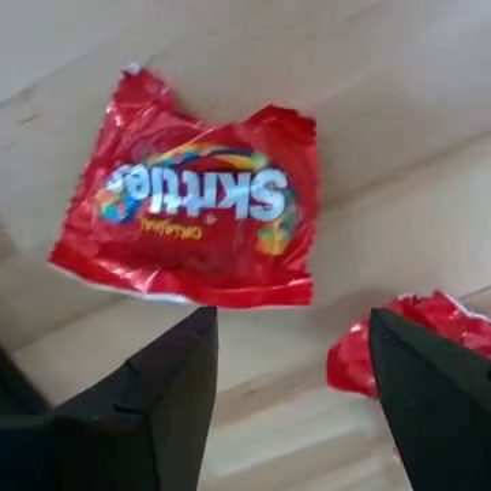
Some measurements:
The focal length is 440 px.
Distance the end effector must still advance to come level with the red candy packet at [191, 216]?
27 mm.
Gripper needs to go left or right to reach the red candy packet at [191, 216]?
Left.
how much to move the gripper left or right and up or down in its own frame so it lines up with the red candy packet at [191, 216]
28 mm to the left / 21 mm up.
